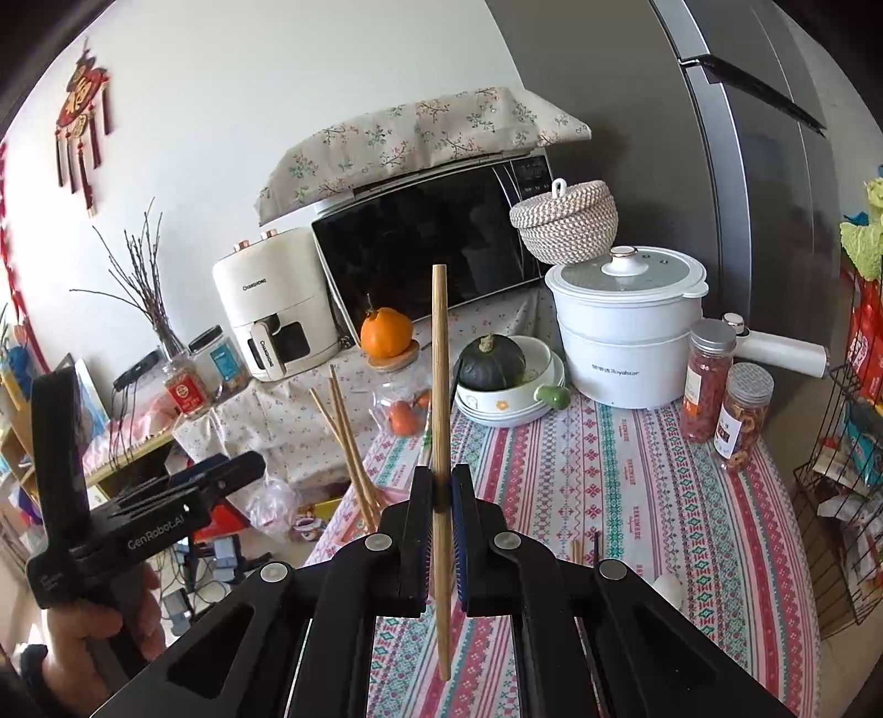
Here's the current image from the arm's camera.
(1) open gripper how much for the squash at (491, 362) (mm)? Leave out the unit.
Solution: 92
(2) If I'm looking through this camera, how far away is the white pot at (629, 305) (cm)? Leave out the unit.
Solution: 33
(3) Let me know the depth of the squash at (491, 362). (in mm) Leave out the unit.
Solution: 459
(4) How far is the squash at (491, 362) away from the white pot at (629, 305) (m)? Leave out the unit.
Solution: 0.20
